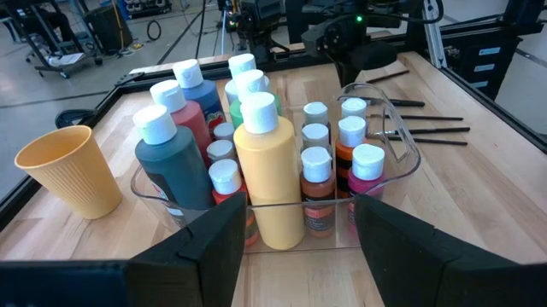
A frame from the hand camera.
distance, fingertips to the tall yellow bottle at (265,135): 108mm.
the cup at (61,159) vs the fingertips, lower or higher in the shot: Higher.
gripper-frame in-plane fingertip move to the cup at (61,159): 243mm left, then 49mm down.
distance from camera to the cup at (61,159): 297mm.
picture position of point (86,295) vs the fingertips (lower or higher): Lower.
